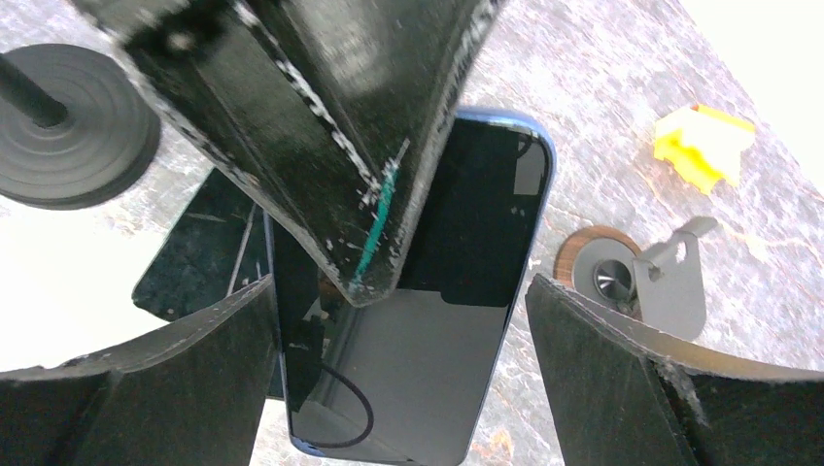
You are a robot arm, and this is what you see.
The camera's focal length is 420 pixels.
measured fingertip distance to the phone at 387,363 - 2.9 cm
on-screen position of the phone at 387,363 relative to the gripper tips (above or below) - below
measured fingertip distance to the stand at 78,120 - 26.3 cm
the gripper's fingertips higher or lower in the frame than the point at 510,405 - higher
